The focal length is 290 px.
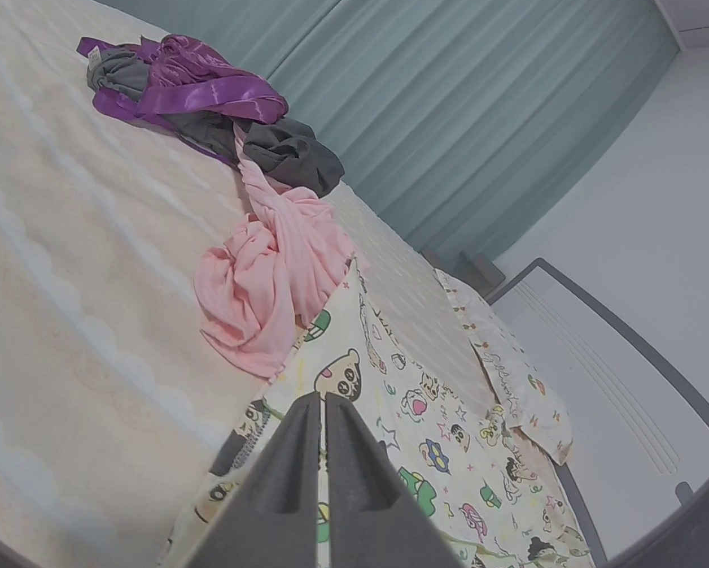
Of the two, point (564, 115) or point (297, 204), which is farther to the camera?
point (564, 115)

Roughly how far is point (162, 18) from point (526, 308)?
2419 mm

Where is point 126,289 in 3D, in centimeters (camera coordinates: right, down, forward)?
(-14.2, 0.7, 15.2)

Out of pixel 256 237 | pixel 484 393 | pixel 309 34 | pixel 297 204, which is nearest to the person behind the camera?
pixel 256 237

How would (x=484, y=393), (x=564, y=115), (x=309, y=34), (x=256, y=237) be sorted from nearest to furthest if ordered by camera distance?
(x=256, y=237) < (x=484, y=393) < (x=309, y=34) < (x=564, y=115)

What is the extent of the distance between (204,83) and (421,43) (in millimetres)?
1391

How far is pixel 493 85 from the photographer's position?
1.265m

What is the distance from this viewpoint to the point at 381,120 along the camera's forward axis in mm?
1353

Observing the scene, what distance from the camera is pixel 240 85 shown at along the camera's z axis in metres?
0.335

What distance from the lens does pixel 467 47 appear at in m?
1.174

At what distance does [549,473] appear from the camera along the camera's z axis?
2.047 feet

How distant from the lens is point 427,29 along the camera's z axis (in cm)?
113.4

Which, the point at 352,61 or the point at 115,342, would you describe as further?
the point at 352,61

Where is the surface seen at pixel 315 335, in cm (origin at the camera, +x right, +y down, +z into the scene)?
(-3.3, 4.4, 24.6)

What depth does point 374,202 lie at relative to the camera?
1.561 metres

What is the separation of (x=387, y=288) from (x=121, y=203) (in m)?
0.494

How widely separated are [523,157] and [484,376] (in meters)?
1.334

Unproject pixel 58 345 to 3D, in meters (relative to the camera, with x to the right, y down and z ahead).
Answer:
(-0.142, 0.035, 0.100)

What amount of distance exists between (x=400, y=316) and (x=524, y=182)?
1478 mm

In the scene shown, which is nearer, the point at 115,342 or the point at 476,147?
the point at 115,342

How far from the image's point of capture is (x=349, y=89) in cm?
127.3

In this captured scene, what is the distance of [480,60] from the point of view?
1206mm

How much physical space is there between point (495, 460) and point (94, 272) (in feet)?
1.730
